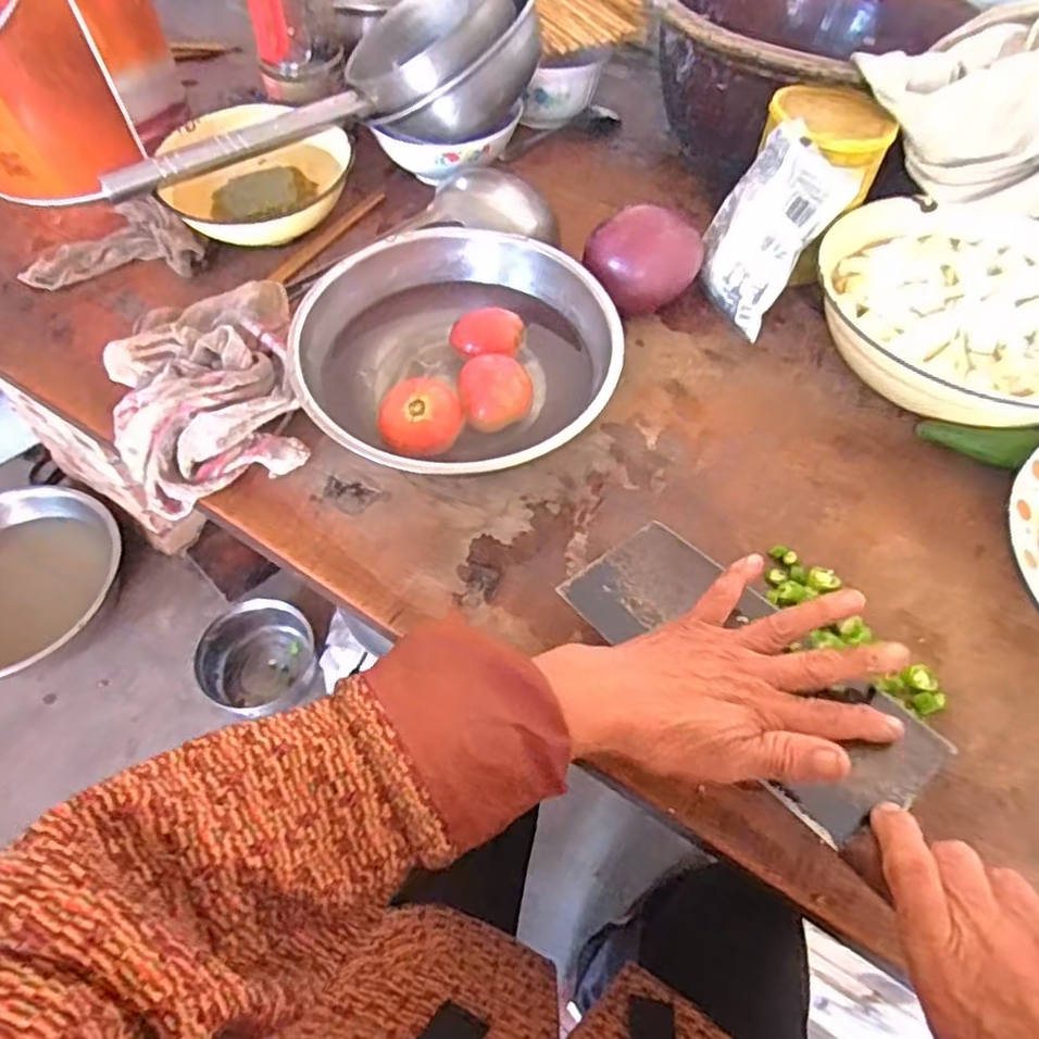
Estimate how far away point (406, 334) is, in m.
0.52
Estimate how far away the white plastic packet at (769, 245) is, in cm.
58.6
